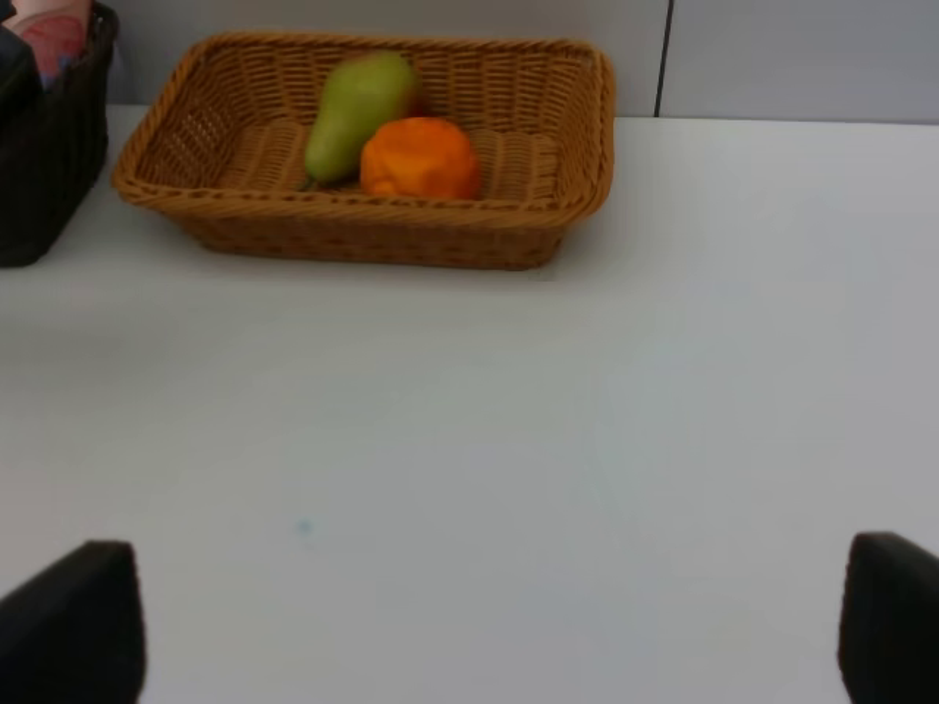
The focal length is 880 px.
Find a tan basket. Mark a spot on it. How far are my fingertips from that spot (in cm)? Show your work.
Where the fingertips would meet: pixel (500, 584), depth ~ 12.0 cm
Tan basket: pixel (564, 220), depth ~ 49.4 cm
Ahead = object depth - fingertip depth = 49.4 - 12.0 = 37.4 cm
Right of the fingertips ~ 5.0 cm
Down from the fingertips ~ -10.7 cm
Distance = sqrt(ahead**2 + right**2 + down**2) = sqrt(37.4**2 + 5.0**2 + (-10.7)**2) = 39.2 cm
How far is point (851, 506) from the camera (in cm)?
43.6
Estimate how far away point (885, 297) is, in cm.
53.8
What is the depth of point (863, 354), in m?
0.506
